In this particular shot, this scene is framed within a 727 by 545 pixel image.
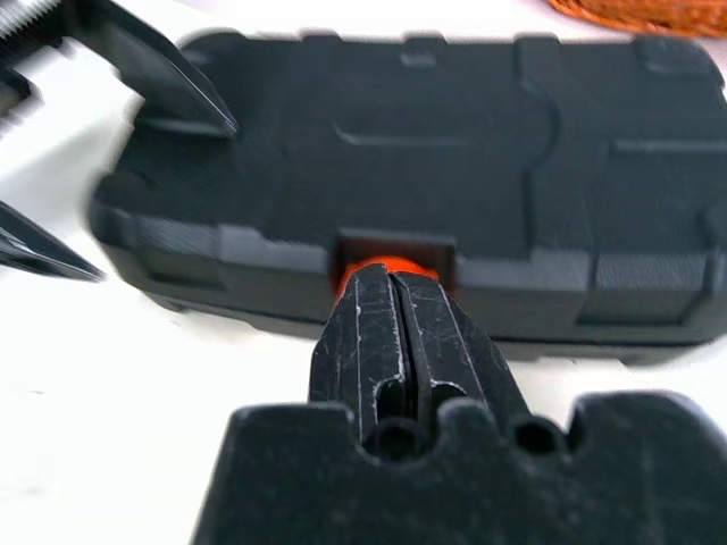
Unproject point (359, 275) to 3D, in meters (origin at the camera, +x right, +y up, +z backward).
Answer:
(0.001, -0.001, -0.116)

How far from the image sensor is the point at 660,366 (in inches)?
6.57

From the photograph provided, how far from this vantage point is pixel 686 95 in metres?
0.17

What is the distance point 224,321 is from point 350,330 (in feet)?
0.43

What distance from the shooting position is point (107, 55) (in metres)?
0.17

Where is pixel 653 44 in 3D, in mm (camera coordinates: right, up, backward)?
(121, 92, -180)

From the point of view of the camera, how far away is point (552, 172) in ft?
0.49

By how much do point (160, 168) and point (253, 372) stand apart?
8.5cm

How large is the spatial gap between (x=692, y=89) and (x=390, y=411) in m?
0.18

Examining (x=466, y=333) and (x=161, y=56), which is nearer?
(x=466, y=333)

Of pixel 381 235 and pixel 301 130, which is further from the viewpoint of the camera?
pixel 301 130

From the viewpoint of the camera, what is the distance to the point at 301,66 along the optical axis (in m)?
0.20

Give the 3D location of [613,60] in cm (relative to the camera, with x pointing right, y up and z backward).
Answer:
(10.5, 8.6, -18.0)

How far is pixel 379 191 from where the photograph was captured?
15.0 centimetres

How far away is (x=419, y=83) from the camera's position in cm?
18.2

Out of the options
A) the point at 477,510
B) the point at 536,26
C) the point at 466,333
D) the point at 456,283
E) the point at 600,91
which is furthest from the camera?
the point at 536,26

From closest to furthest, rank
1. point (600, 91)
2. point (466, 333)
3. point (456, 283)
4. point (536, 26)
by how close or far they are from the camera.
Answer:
1. point (466, 333)
2. point (456, 283)
3. point (600, 91)
4. point (536, 26)

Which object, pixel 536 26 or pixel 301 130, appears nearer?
pixel 301 130

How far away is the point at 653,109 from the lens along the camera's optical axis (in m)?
0.16

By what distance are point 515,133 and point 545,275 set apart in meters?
0.06

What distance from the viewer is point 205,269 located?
0.15 m

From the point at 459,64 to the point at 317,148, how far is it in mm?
74

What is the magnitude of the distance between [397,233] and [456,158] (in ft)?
0.13
